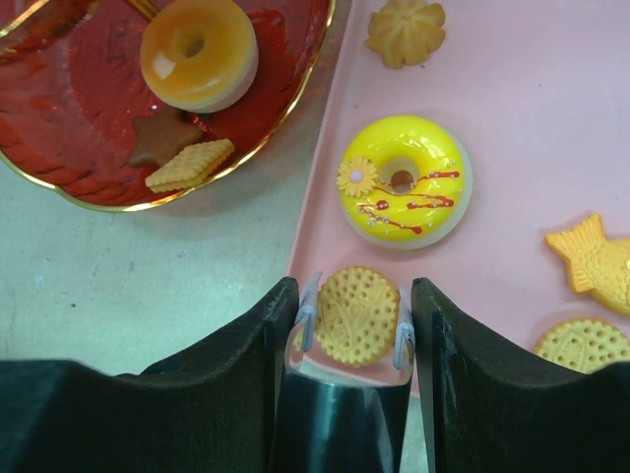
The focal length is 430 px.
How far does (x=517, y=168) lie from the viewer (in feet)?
0.699

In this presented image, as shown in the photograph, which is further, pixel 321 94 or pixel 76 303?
pixel 76 303

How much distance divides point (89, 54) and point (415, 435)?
1.043 feet

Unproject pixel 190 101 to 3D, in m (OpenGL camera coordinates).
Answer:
(-0.068, 0.074, -0.245)

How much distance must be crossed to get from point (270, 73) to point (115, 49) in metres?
0.117

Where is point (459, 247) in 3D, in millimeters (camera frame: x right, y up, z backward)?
(76, -6, -218)

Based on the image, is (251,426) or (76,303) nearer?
(251,426)

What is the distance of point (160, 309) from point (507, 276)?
204mm

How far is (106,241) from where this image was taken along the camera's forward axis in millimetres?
290

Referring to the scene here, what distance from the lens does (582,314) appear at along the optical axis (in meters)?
0.196

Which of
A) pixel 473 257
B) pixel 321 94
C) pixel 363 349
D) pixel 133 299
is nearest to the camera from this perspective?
pixel 363 349

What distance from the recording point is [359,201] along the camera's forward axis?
0.207 m

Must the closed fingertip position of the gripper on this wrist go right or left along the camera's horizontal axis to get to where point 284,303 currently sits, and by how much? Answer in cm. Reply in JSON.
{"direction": "left", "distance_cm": 2.3}

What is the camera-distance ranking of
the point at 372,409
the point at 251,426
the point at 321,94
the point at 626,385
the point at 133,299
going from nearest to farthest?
the point at 626,385 < the point at 251,426 < the point at 372,409 < the point at 321,94 < the point at 133,299

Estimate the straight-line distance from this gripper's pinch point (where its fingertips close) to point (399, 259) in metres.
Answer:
0.084

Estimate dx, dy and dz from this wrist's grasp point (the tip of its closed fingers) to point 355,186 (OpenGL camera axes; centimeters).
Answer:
(0.5, 4.1, -5.6)

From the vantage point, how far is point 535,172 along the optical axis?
210mm

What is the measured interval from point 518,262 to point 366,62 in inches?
5.50

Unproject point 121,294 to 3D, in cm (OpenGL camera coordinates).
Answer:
(-12.1, -3.6, -28.3)

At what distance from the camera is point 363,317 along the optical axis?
0.459 feet

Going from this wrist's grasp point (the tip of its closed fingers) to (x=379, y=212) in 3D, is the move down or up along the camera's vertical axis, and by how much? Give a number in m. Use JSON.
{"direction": "up", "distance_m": 0.029}

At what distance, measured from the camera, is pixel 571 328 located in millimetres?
189

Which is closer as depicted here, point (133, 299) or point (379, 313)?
point (379, 313)

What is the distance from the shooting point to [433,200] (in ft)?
0.647

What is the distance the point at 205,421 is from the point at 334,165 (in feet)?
0.638

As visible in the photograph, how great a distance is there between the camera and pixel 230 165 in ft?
0.745

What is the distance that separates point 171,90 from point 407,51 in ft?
0.429
